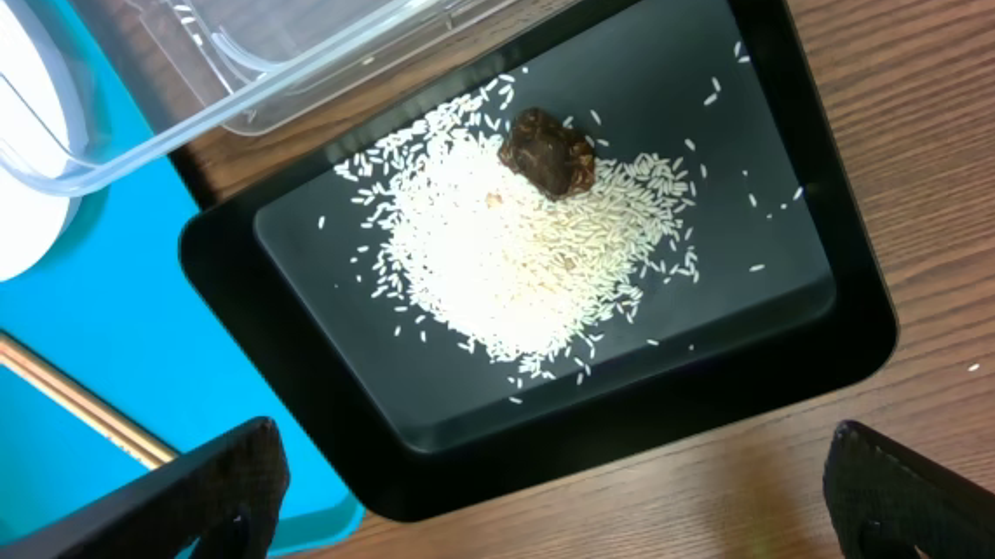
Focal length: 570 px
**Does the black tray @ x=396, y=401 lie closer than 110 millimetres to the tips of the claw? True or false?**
false

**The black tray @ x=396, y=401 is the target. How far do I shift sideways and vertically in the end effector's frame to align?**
89 millimetres to the left, 142 millimetres down

